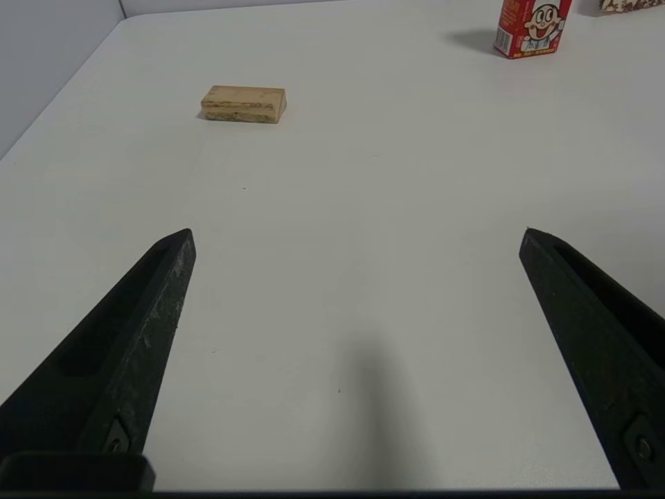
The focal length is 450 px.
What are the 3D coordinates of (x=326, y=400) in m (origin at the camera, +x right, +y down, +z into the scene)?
(-0.003, 0.064, 0.191)

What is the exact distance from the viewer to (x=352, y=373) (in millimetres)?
199

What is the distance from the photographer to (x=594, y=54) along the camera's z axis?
0.405 meters

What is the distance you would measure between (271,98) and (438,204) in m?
0.159

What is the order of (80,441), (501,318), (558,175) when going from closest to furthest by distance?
(80,441), (501,318), (558,175)

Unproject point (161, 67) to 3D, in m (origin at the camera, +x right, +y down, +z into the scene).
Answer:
(-0.169, -0.180, 0.432)

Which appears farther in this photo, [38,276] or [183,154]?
[183,154]

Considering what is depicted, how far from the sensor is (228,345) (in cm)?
21.2

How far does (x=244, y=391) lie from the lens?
0.640 ft

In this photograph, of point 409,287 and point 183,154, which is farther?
point 183,154

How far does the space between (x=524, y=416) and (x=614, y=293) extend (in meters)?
0.108

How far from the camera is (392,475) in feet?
0.556

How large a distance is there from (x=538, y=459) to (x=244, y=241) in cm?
17.7

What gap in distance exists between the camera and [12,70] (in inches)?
13.67

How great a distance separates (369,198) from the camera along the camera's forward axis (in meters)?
0.280

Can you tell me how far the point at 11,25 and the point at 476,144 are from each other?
1.233 feet

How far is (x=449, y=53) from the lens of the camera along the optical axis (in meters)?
0.421

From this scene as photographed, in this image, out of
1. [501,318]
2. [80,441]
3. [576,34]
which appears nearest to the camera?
[80,441]

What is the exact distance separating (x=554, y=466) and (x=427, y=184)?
0.562ft

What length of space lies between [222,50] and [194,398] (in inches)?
14.87

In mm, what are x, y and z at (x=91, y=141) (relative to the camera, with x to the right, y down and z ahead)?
(-190, -86, 343)

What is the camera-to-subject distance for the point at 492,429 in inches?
7.08

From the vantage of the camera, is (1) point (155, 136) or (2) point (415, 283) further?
(1) point (155, 136)
